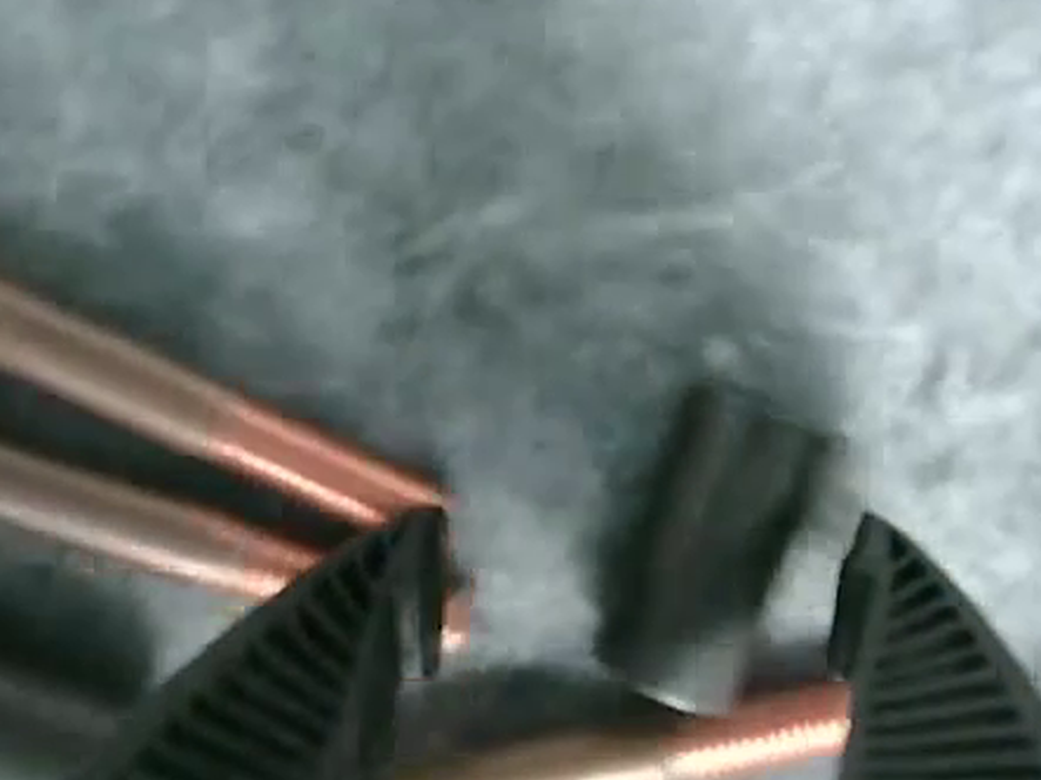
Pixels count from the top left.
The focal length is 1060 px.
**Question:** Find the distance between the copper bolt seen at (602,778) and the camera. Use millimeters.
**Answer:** 114

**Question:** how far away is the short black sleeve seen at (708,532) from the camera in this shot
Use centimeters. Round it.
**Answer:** 11

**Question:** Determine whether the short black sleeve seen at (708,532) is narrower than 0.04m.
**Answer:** yes

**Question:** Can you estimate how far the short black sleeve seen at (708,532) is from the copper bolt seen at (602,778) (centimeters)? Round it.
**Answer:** 3

